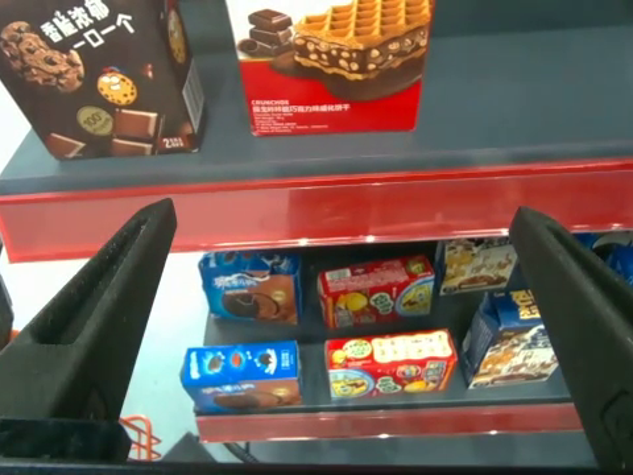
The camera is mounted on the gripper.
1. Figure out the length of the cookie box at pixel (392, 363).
130 mm
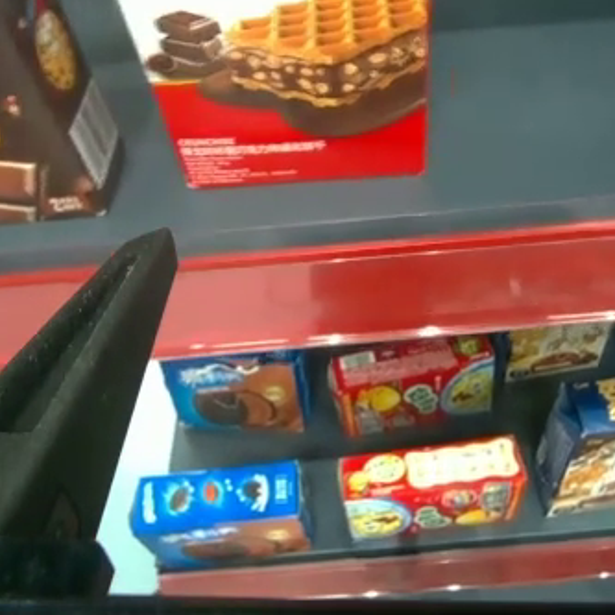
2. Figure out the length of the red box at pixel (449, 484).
127 mm
